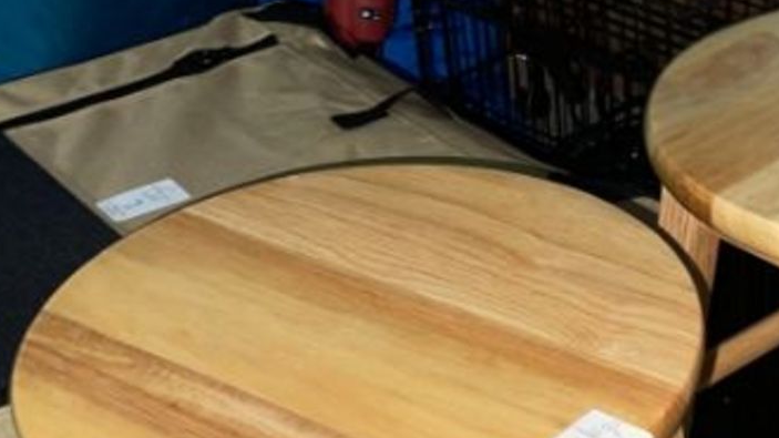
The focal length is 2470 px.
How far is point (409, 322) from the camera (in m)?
1.278
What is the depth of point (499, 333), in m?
1.266
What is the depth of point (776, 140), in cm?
137.1
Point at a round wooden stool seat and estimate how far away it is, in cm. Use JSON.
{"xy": [356, 368], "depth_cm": 124.7}
